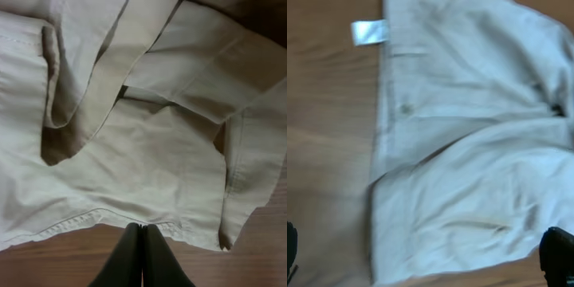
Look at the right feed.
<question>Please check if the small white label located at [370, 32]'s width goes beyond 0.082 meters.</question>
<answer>no</answer>
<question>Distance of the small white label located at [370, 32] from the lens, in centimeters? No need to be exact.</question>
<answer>about 37 centimeters</answer>
